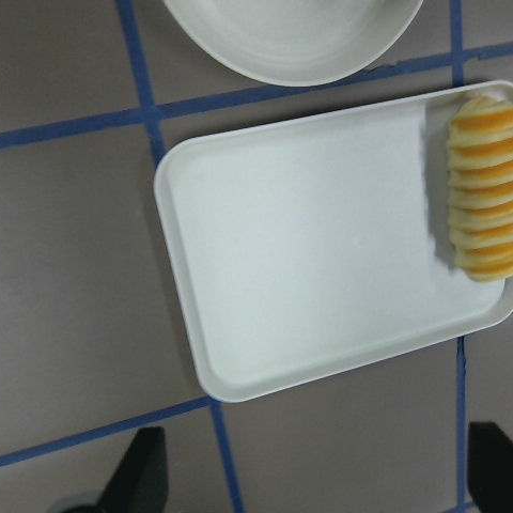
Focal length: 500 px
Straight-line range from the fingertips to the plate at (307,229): 0.252 m.
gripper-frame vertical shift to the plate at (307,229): Up by 0.053 m.
